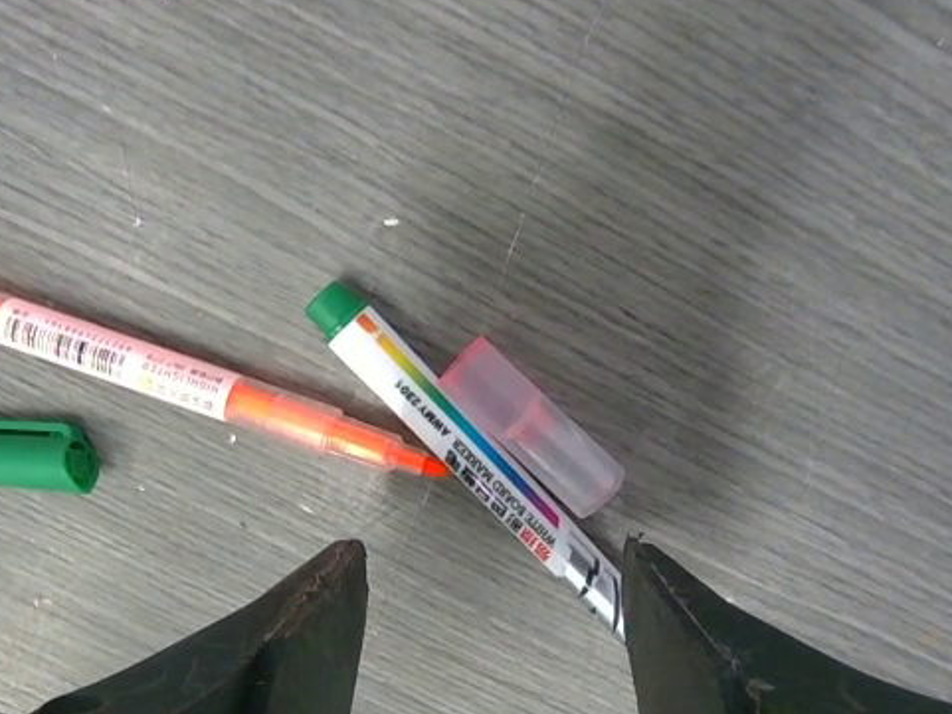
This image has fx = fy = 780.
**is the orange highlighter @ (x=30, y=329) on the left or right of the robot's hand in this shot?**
Left.

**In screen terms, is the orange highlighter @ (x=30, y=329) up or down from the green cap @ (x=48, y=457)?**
Up.

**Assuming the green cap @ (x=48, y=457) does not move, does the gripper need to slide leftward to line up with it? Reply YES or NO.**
YES.

